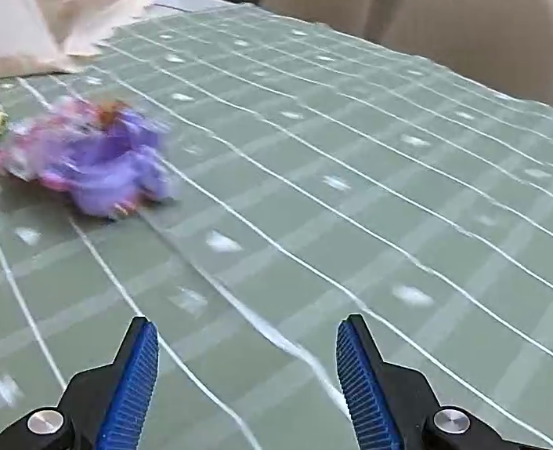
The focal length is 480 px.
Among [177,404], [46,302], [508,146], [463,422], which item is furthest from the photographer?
[508,146]

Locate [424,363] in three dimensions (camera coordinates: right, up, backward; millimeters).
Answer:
(69, -64, -212)

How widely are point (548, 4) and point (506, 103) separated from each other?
419 mm

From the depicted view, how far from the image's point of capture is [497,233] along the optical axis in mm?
294

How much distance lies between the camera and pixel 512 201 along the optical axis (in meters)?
0.324

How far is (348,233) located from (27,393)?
0.643 ft

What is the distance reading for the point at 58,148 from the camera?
0.268 metres

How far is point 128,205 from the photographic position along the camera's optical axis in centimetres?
28.0

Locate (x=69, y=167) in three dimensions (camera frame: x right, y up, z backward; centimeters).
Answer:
(-11.8, 3.3, -25.8)

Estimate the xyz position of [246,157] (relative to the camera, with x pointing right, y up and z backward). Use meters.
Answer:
(-0.022, 0.049, -0.349)

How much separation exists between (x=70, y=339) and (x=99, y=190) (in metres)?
0.090

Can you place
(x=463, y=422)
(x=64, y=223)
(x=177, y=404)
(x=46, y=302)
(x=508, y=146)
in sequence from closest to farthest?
(x=463, y=422) < (x=177, y=404) < (x=46, y=302) < (x=64, y=223) < (x=508, y=146)

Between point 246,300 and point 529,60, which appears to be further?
point 529,60

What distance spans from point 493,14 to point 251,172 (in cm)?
72.4

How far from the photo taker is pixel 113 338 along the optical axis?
0.701 ft

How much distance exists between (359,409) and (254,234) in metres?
0.188

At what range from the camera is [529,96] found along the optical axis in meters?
0.755

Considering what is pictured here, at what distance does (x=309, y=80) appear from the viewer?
48.3cm

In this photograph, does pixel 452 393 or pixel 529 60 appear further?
pixel 529 60

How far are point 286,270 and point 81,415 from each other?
185 millimetres

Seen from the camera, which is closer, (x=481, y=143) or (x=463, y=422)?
(x=463, y=422)

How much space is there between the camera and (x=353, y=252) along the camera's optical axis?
0.272 m

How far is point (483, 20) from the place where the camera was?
2.640 ft
